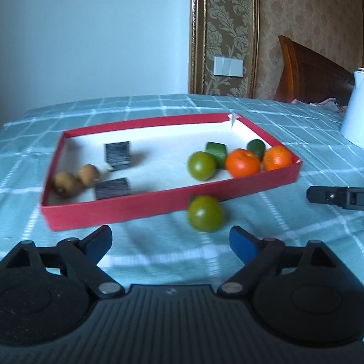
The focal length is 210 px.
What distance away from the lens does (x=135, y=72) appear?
0.763m

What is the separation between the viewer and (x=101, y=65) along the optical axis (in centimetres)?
68.4

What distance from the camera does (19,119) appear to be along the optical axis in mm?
443

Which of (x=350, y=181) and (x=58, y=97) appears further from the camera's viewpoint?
(x=58, y=97)

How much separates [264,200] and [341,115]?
2.998 ft

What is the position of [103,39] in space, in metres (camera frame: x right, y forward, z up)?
(-0.296, 0.628, 0.553)

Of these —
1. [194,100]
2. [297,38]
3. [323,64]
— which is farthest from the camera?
[323,64]

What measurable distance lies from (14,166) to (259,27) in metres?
1.146

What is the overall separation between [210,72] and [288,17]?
0.751 metres

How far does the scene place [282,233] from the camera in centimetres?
18.4

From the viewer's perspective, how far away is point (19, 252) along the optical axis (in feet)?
0.229

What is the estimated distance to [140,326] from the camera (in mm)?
44

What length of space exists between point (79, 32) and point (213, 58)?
56.6 cm

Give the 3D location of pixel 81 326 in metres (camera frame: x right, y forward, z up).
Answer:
(-0.026, 0.040, -0.038)

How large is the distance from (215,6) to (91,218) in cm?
94.4

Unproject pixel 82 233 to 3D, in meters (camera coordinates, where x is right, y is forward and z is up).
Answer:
(-0.091, 0.172, -0.048)

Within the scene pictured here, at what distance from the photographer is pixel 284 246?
0.088 meters

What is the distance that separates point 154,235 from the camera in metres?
0.180

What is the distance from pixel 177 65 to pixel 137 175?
762mm

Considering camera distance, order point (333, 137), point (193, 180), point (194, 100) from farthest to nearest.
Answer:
point (194, 100) > point (333, 137) > point (193, 180)

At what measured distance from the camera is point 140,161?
0.274 metres

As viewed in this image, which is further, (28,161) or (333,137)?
(333,137)
